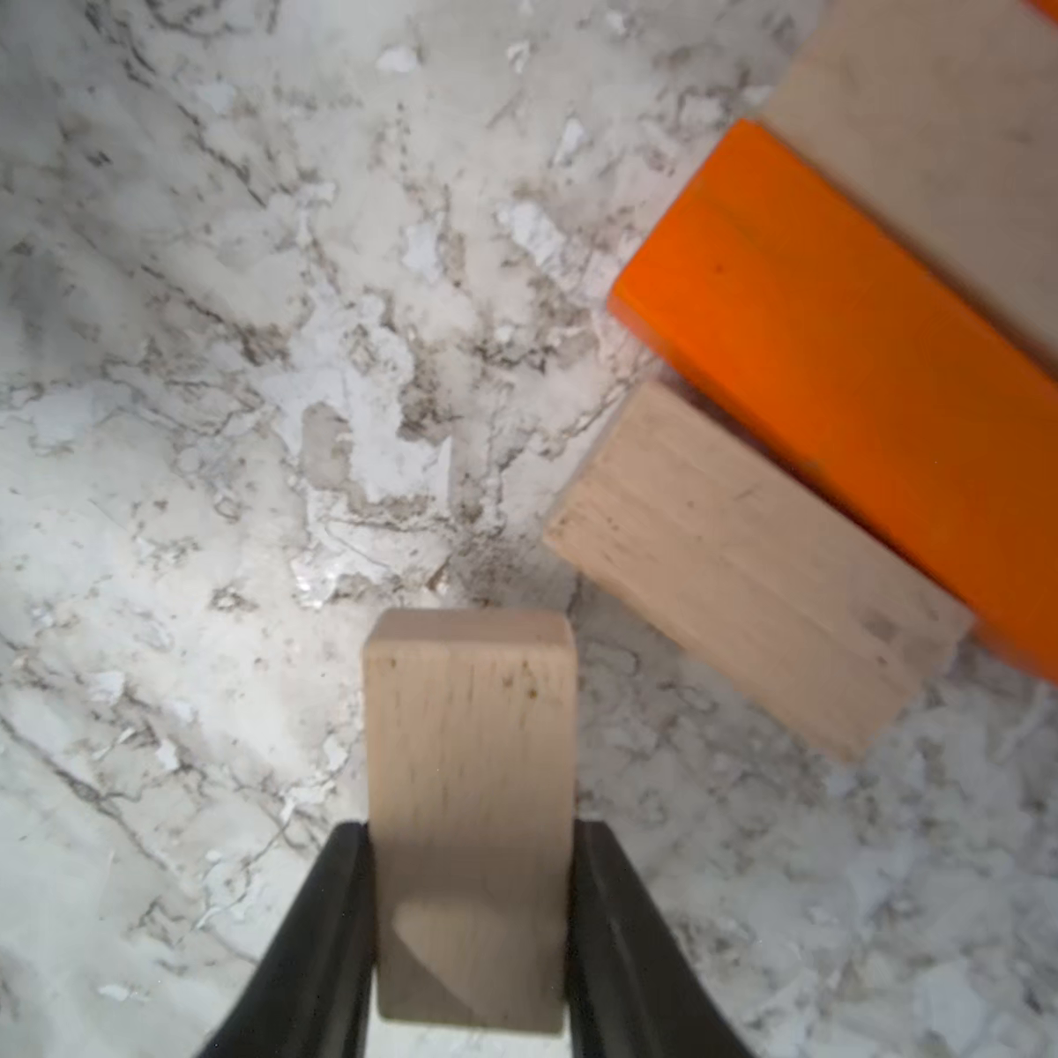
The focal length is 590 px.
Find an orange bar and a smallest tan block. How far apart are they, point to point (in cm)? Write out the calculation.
Orange bar: pixel (765, 288), depth ≈ 8.6 cm
Smallest tan block: pixel (683, 523), depth ≈ 9.2 cm
Gap across the image ≈ 3.3 cm
Depth gap = 9.2 - 8.6 = 0.6 cm
Straight-line distance = √(gap across the image² + depth gap²) = √(3.3² + 0.6²) = 3.4 cm
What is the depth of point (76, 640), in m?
0.123
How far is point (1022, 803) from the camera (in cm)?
10.2
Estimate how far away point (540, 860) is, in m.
0.081
